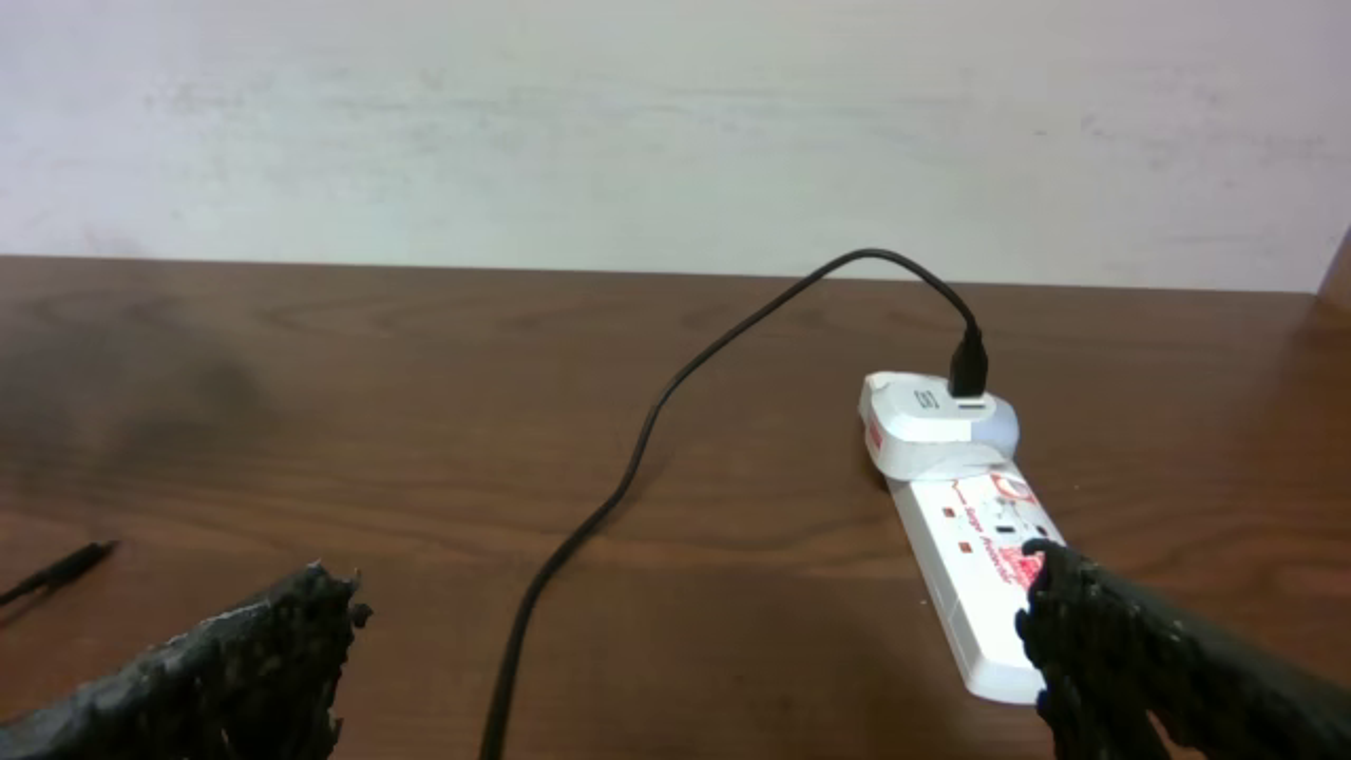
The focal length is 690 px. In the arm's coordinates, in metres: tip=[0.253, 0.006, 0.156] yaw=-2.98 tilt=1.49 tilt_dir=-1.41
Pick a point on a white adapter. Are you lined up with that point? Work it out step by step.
White adapter: pixel (940, 435)
Spot straight below the gripper: below the image
Error right in the image ≈ 0.131 m
Error up in the image ≈ 0.211 m
Image right, in the arm's axes = (cos(yaw), sin(yaw)) = (cos(-2.98), sin(-2.98)) = (-0.987, -0.161)
Image up, in the arm's axes = (-sin(yaw), cos(yaw)) = (0.161, -0.987)
Move = error right * image right + error up * image up = 0.131 * (-0.987, -0.161) + 0.211 * (0.161, -0.987) = (-0.095, -0.229) m
Target = tip + move = (0.253, 0.006) + (-0.095, -0.229) = (0.158, -0.223) m
Length of the move = sqrt((-0.095)^2 + (-0.229)^2) = 0.248 m
Lined up (within 0.02 m)? 0.248 >= 0.02, so no
